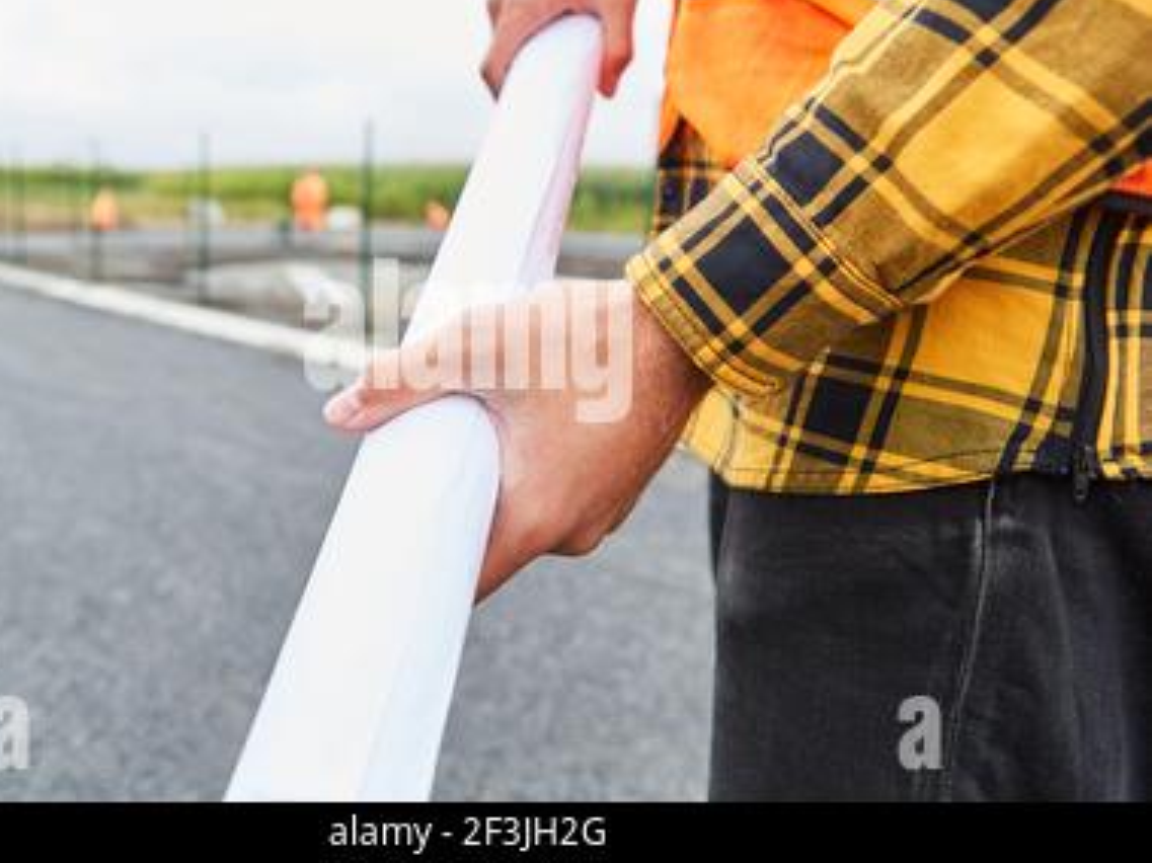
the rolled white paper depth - 922 mm
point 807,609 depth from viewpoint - 1129 mm
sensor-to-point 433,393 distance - 976 mm
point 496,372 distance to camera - 979 mm
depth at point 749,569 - 1154 mm
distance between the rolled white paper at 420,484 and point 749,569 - 300 mm
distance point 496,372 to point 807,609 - 264 mm
